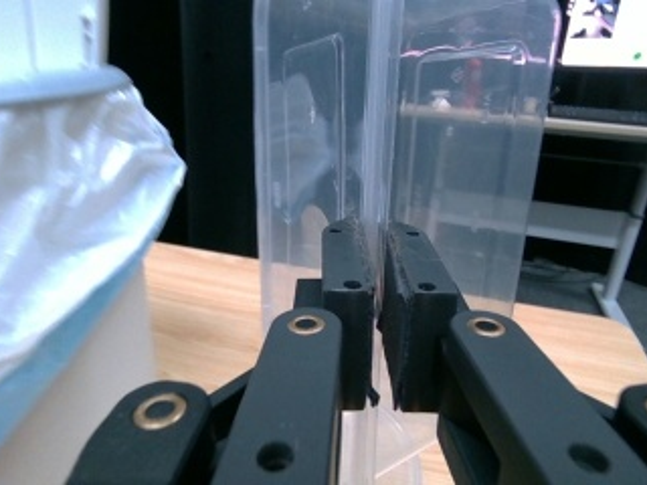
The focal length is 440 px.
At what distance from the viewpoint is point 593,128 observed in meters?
1.241

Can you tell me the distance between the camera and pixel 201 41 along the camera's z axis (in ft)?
4.674

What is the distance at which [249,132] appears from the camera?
1539mm

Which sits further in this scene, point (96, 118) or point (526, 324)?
point (526, 324)

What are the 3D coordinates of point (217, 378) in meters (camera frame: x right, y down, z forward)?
(-0.091, 0.117, 0.379)

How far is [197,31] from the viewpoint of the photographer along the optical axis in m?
1.412

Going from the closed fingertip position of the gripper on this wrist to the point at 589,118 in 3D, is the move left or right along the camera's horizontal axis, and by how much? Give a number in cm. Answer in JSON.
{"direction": "right", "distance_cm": 80.4}

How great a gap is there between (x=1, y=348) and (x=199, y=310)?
326 mm

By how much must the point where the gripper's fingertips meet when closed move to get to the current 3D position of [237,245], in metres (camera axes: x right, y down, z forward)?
(-0.344, 0.005, 1.608)

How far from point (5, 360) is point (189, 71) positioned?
147.4 centimetres

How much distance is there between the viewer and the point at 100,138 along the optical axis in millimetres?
203

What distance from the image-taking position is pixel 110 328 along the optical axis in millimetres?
247

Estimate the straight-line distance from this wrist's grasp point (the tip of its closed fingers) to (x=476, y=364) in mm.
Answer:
51

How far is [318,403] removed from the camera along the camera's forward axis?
2.17 inches

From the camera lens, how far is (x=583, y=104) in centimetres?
164.4

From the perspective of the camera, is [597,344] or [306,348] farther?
[597,344]

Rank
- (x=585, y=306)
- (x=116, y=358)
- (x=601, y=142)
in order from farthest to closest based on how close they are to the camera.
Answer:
(x=585, y=306) > (x=601, y=142) > (x=116, y=358)

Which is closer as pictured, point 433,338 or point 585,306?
point 433,338

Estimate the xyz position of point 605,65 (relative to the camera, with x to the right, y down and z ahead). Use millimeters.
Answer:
(961, -603, 1460)

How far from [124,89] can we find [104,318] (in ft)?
0.396

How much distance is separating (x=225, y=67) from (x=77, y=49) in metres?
1.343

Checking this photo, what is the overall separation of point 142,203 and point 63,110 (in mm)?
62

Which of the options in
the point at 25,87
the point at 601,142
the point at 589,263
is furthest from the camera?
the point at 589,263

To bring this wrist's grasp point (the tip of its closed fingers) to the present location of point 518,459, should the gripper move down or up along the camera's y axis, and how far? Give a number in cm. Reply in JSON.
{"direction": "down", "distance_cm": 1.9}

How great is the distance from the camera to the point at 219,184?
5.305ft

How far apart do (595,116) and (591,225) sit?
508mm

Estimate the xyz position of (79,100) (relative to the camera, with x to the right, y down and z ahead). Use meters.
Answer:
(-0.105, -0.062, 0.191)
